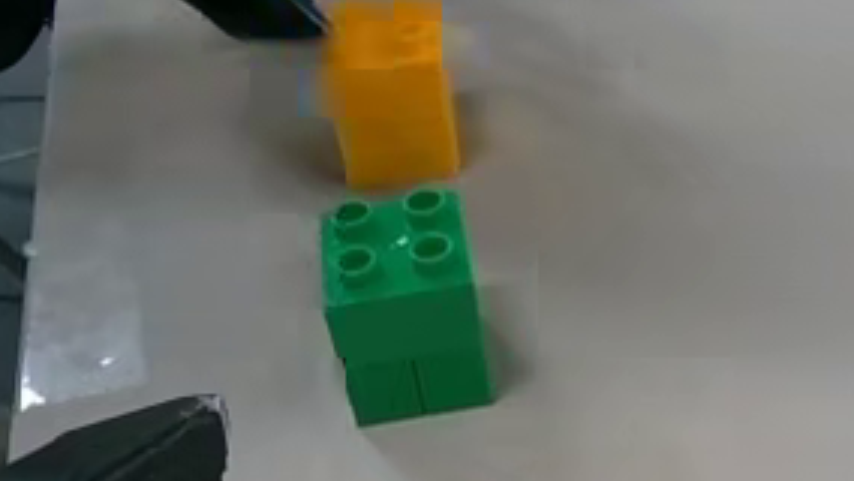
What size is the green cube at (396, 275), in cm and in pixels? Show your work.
Actual size ≈ 3.4 cm
Edges: (384, 203), (410, 358)
Apparent size = sqrt((410 - 384)^2 + (358 - 203)^2) = 157 px
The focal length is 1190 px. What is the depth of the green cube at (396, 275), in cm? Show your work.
Distance = focal length * actual size / apparent size = 1190 * 3.4 / 157 = 25.8 cm
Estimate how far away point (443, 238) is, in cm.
24.0
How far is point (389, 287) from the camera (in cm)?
23.6
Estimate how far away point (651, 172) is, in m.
0.316
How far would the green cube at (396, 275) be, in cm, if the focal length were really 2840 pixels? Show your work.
Distance = focal length * actual size / apparent size = 2840 * 3.4 / 157 = 61.5 cm
